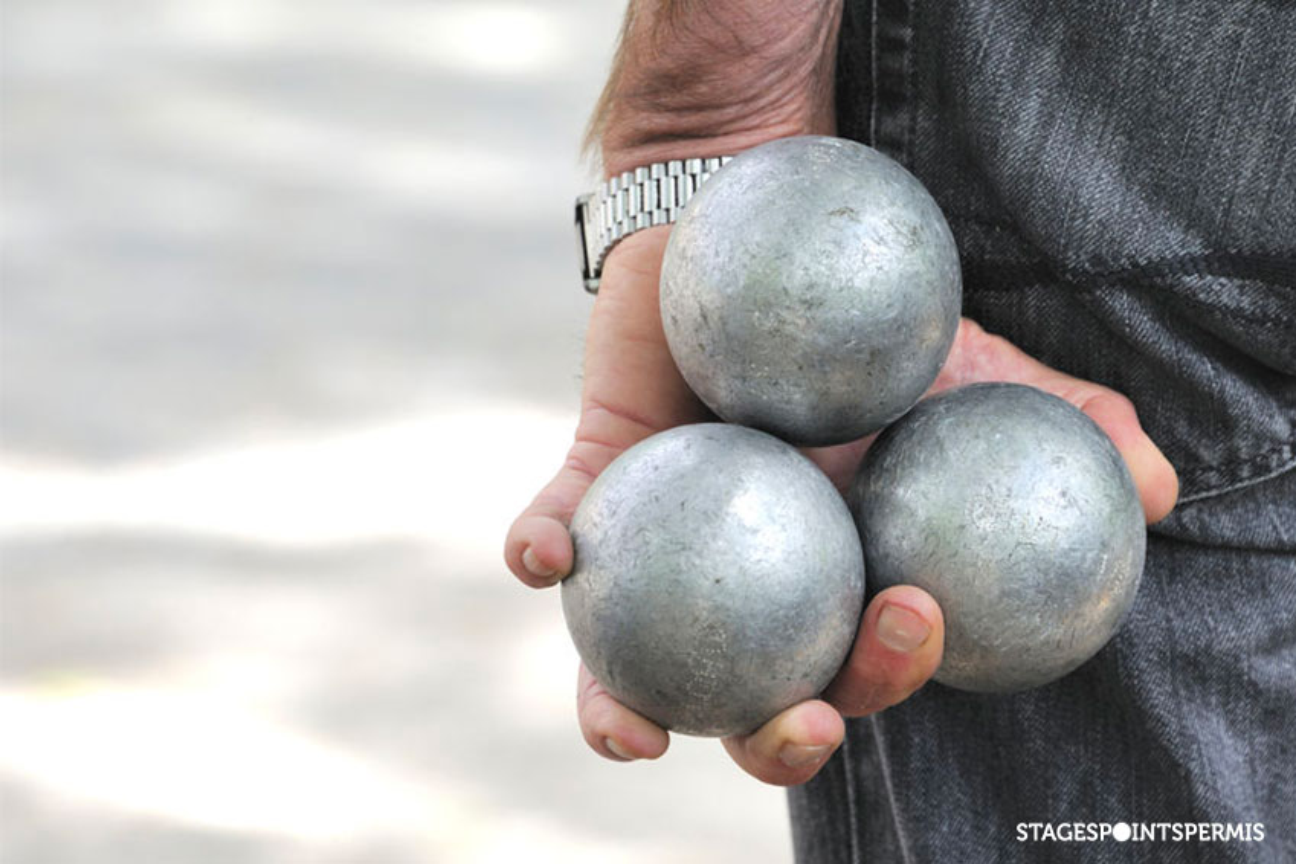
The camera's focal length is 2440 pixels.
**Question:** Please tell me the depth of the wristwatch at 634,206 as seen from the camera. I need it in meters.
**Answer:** 0.673 m

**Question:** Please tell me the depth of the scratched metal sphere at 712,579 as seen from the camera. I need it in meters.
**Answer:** 0.557 m

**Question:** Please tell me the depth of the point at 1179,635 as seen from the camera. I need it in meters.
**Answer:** 0.639 m

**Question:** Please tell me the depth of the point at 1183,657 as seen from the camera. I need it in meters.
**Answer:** 0.640 m

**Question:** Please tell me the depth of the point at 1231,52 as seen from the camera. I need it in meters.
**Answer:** 0.606 m

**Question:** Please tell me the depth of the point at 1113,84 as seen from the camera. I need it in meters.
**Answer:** 0.617 m

